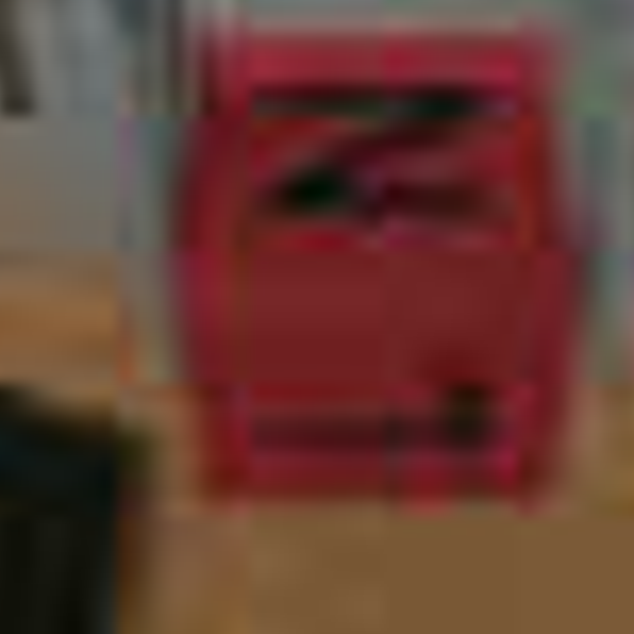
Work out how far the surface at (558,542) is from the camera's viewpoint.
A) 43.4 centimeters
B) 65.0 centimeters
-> A) 43.4 centimeters
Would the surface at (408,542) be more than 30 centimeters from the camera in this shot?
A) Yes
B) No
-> A) Yes
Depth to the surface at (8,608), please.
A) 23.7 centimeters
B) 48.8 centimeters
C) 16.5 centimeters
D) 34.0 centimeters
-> A) 23.7 centimeters
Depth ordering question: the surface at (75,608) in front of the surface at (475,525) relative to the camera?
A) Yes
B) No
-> A) Yes
